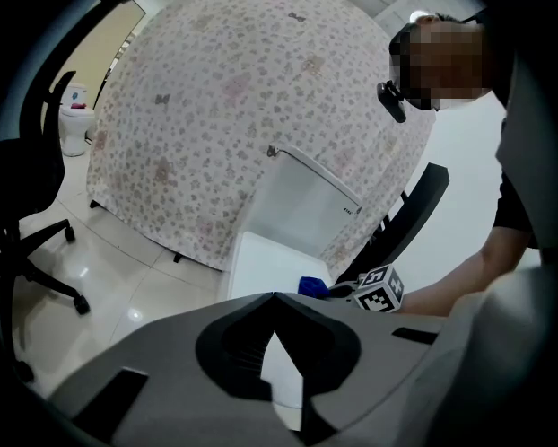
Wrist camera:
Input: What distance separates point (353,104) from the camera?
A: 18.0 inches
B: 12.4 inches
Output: A
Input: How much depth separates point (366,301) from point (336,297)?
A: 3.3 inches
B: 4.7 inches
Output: A
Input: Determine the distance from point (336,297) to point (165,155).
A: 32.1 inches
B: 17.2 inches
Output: A
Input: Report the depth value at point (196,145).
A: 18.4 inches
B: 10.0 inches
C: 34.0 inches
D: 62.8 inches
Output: A
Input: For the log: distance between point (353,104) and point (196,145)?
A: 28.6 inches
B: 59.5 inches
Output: A
